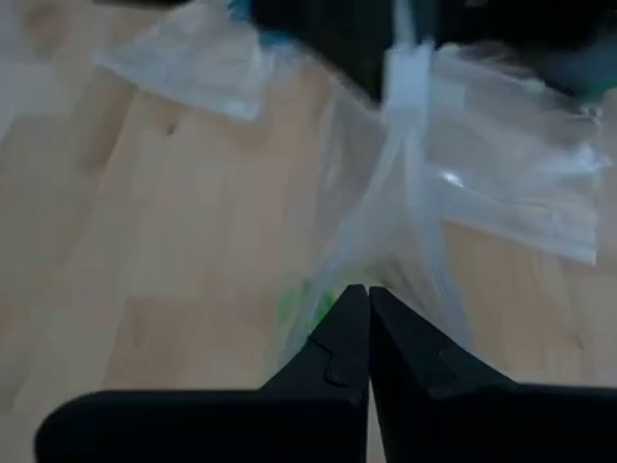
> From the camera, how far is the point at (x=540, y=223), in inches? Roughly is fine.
10
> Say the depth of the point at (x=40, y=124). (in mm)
322
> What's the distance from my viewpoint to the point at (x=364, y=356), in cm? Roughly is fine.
7
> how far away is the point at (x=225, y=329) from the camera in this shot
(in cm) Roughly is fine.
24
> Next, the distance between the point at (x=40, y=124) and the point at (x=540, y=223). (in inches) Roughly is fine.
14
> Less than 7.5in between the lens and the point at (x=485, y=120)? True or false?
false
